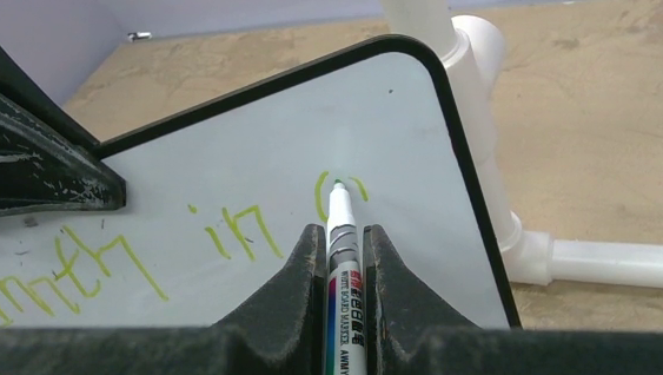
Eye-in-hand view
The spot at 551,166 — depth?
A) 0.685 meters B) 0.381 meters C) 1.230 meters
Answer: B
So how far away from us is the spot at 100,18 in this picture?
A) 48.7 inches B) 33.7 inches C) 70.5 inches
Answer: B
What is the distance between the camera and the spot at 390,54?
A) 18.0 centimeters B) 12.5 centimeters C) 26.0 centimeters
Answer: A
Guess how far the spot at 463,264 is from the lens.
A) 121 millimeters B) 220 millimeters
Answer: B
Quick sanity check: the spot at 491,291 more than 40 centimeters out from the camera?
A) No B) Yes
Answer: A
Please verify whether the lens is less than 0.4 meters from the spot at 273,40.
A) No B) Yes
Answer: A
